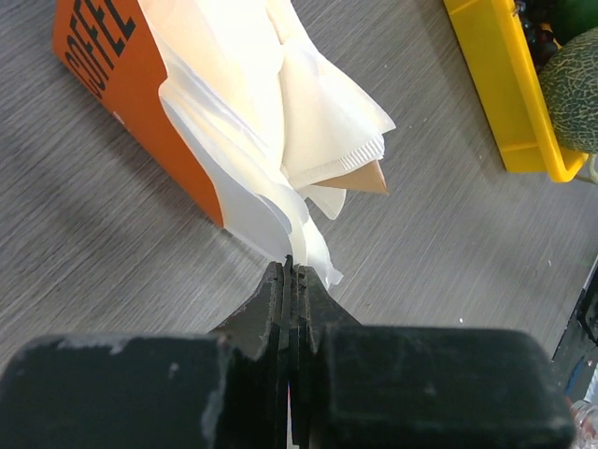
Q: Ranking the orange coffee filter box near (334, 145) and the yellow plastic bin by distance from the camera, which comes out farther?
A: the yellow plastic bin
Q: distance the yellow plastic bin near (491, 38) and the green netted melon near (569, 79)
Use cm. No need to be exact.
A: ~8 cm
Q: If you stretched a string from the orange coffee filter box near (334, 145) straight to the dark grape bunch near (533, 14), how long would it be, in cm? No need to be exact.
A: ~39 cm
